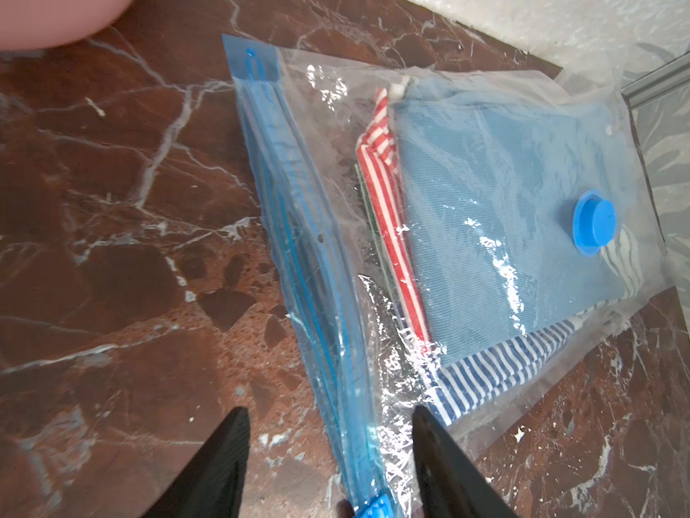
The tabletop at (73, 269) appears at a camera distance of 0.140m.
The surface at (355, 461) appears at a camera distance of 0.185m.
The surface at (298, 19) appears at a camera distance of 0.230m.
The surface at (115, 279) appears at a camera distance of 0.148m.
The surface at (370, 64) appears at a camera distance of 0.256m.
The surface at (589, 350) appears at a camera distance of 0.341m.
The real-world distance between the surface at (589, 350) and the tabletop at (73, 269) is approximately 0.466m.
